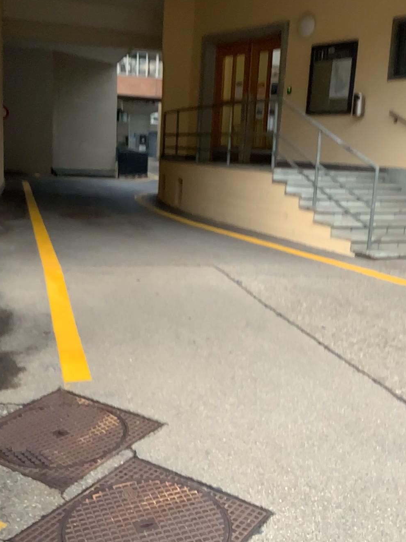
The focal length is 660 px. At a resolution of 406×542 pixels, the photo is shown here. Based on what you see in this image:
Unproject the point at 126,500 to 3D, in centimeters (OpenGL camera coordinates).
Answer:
(-30, -90, -257)

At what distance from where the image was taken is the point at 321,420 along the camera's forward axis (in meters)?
3.35

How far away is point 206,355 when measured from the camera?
4126 millimetres

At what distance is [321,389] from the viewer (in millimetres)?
3732

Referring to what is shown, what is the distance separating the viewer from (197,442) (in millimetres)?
3069

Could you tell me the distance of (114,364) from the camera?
391 cm

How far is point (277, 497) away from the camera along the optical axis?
264cm

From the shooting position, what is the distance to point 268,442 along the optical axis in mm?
3094

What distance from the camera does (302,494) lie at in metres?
2.67

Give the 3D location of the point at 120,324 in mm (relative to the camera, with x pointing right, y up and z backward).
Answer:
(-573, -375, -4581)

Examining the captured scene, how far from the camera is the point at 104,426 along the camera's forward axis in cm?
316

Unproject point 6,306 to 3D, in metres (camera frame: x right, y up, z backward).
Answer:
(-1.39, -0.25, -4.67)
